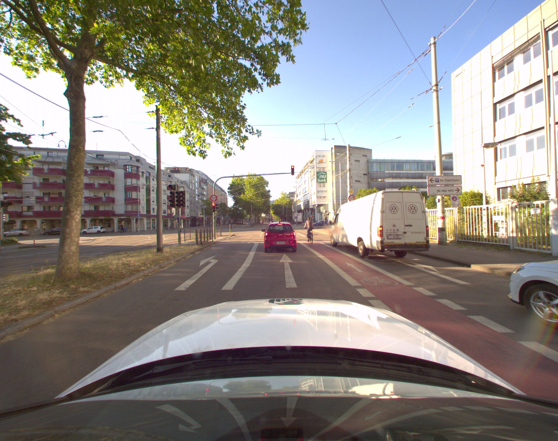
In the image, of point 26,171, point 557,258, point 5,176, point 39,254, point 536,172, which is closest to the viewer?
point 557,258

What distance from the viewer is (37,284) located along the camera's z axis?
4.46 m

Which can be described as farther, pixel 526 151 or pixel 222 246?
pixel 526 151

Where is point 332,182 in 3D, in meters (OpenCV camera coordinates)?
(16.43, -12.16, 69.04)

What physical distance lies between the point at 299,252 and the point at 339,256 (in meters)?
1.91

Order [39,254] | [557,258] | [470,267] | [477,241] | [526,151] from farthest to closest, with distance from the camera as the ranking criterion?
[526,151] → [39,254] → [477,241] → [470,267] → [557,258]

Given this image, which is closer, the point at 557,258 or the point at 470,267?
the point at 557,258

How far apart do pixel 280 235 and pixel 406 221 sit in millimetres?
5255

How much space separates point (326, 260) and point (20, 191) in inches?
2501

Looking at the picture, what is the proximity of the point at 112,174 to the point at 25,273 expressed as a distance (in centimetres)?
4845

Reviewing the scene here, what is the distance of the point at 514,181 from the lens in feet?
74.9

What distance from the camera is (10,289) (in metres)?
4.22

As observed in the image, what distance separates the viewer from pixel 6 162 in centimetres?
1853

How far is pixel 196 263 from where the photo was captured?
24.7ft

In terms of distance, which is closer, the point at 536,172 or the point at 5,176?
the point at 5,176

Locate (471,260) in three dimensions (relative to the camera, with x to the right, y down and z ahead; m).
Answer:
(6.61, 1.41, 7.32)

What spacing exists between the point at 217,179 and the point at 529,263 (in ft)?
59.1

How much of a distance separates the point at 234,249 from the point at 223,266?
166 inches

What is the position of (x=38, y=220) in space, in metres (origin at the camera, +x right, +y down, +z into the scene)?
(-49.07, 0.19, 41.99)

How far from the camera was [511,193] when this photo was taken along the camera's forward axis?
62.8 ft

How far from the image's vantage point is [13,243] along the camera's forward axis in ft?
65.5

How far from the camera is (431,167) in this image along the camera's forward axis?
235 ft

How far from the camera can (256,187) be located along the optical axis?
70.0m
